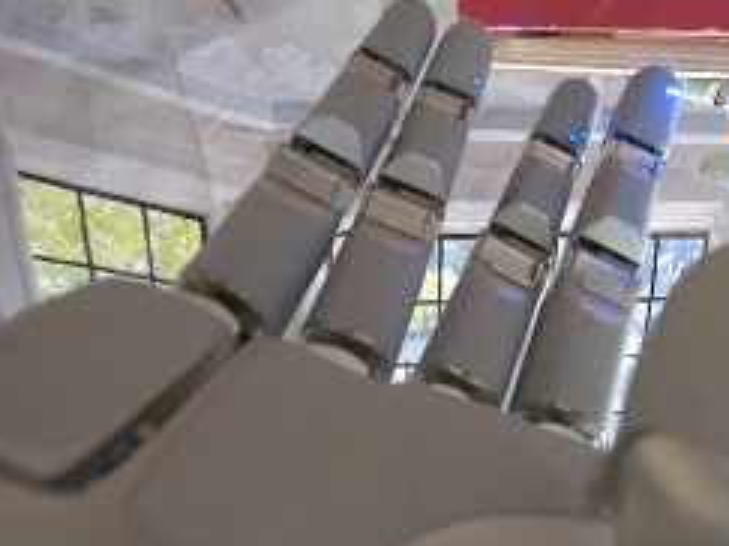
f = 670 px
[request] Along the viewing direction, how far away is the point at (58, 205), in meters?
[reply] About 0.674 m
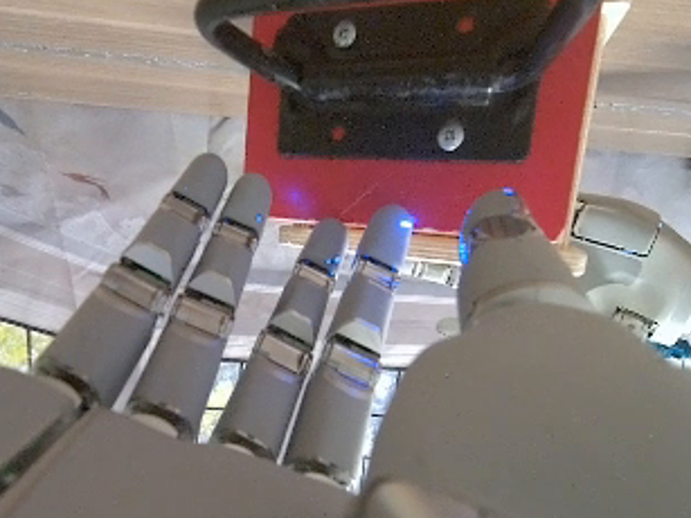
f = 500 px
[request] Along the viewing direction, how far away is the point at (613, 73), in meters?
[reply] About 0.386 m
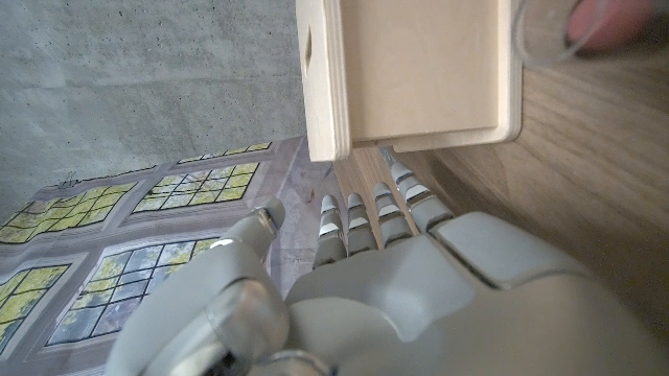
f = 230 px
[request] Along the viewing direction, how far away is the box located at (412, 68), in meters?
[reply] About 0.121 m
